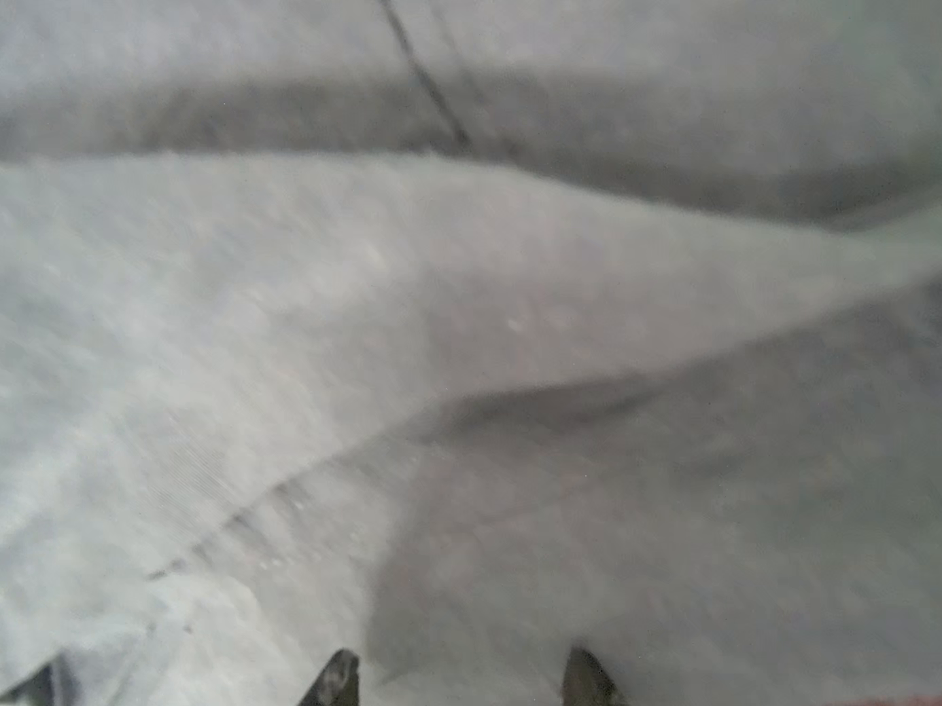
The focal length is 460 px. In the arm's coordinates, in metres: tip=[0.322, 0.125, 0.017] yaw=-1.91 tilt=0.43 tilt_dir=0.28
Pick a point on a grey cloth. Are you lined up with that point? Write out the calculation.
Grey cloth: at (315, 317)
Where the gripper would land: (459, 649)
Gap right in the image ≈ -0.024 m
Gap up in the image ≈ 0.067 m
Image right, in the arm's axes = (cos(yaw), sin(yaw)) = (cos(-1.91), sin(-1.91)) = (-0.333, -0.943)
Image up, in the arm's axes = (-sin(yaw), cos(yaw)) = (0.943, -0.333)
Move = gap right × image right + gap up × image up = -0.024 × (-0.333, -0.943) + 0.067 × (0.943, -0.333) = (0.071, 0.000) m
Target = tip + move = (0.322, 0.125) + (0.071, 0.000) = (0.393, 0.125) m
Distance to move = √(0.071² + 0.000²) = 0.071 m
Lined up (within 0.02 m)? 0.071 ≥ 0.02, so no
